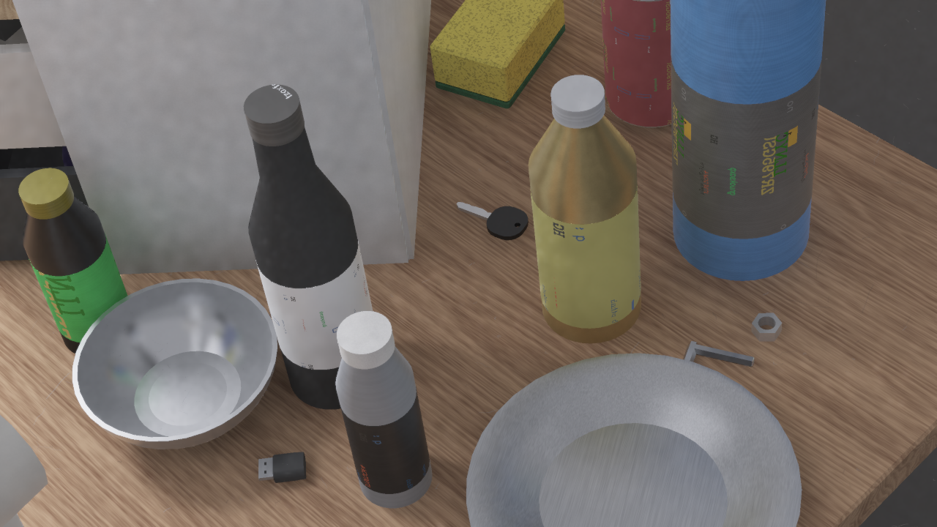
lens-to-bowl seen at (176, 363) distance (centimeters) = 112.7
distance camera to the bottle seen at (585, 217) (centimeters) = 102.5
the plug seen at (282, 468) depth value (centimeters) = 105.8
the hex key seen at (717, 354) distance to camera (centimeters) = 109.0
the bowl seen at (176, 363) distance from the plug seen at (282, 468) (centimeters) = 11.7
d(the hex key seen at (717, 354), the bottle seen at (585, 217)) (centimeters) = 13.5
